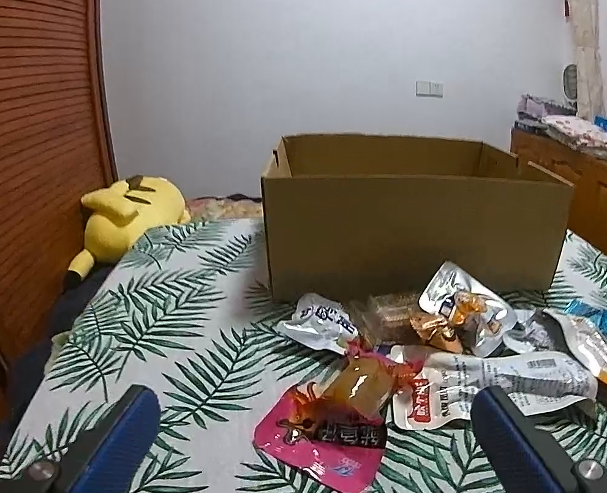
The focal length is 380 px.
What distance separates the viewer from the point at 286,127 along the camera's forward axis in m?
2.069

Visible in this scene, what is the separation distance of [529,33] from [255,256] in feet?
7.995

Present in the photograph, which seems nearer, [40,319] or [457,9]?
[40,319]

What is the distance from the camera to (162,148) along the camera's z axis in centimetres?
206.9

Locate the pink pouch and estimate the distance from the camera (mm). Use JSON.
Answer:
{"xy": [320, 444], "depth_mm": 210}

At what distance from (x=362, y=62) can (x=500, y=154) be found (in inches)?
67.61

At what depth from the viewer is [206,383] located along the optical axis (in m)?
0.264

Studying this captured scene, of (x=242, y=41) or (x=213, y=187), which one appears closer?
(x=242, y=41)

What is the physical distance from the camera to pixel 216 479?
0.615 feet

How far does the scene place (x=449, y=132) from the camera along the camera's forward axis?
2.107 metres

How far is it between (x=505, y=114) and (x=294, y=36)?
1362 millimetres

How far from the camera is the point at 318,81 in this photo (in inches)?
77.28

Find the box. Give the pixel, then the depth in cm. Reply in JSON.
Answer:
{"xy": [412, 236], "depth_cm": 32.4}

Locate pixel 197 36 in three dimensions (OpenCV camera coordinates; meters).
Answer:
(-0.589, -1.175, 1.803)

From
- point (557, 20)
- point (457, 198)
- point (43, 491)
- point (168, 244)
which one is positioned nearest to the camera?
point (43, 491)

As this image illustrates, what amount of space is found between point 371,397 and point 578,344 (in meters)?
0.193

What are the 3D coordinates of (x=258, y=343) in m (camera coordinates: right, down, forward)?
(-0.038, 0.080, 0.306)

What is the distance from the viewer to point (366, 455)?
0.198 m

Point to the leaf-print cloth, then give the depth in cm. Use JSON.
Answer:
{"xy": [173, 315], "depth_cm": 34.7}

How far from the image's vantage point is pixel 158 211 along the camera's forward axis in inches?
42.17
